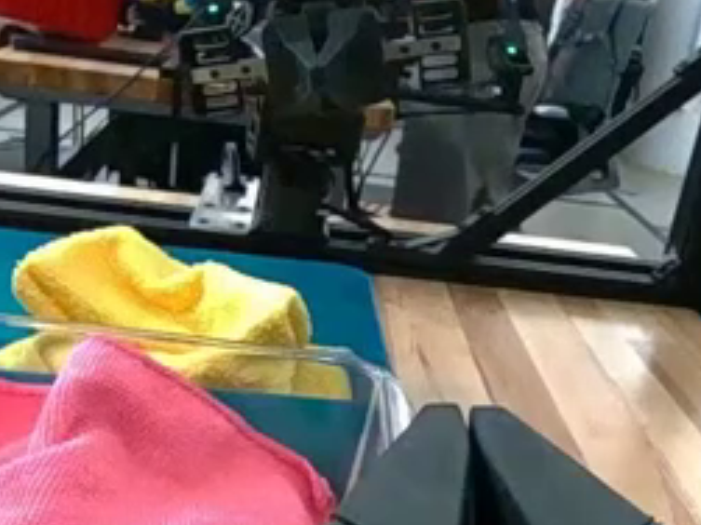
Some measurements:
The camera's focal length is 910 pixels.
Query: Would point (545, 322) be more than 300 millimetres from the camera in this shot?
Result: yes
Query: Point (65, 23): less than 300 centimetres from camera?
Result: yes
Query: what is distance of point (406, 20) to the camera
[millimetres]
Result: Point (406, 20) has a depth from the camera of 596 millimetres.
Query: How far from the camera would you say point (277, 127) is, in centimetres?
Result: From the viewpoint of this photo, point (277, 127) is 72.3 centimetres away.
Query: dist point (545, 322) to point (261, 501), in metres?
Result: A straight line from point (545, 322) to point (261, 501) would be 0.452 metres long.
